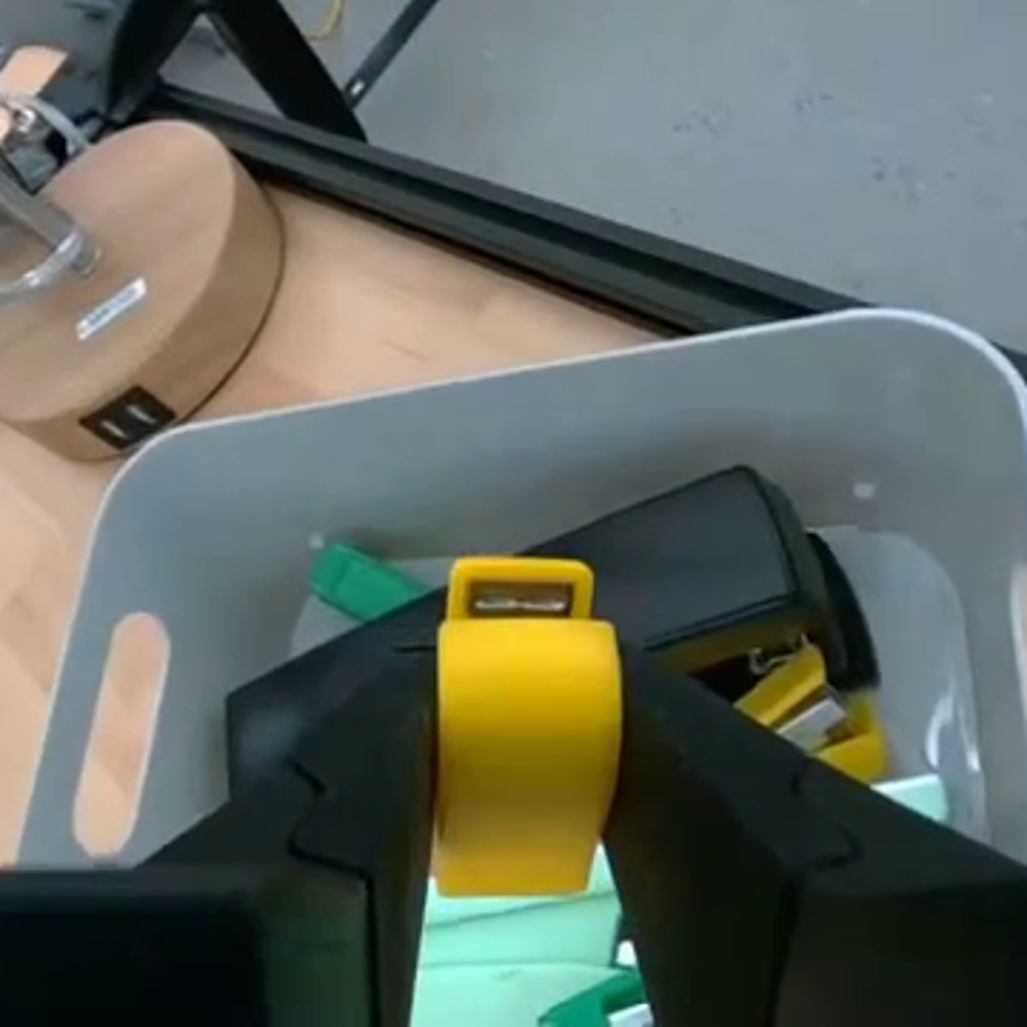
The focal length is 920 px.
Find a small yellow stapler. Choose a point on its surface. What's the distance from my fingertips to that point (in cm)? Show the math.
Where the fingertips would meet: at (507, 676), depth ≈ 10.9 cm
Small yellow stapler: at (520, 711), depth ≈ 8.9 cm
Forward = object depth - fingertip depth = 8.9 - 10.9 = -2.0 cm
Right of the fingertips ≈ -0.1 cm
Down from the fingertips ≈ 0.0 cm
Total distance = sqrt(forward^2 + right^2 + down^2) = sqrt((-2.0)^2 + (-0.1)^2 + 0.0^2) = 2.0 cm
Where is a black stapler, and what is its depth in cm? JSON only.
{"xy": [700, 557], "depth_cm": 17.3}
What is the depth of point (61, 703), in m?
0.21
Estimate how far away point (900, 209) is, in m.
1.19
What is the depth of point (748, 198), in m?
1.30
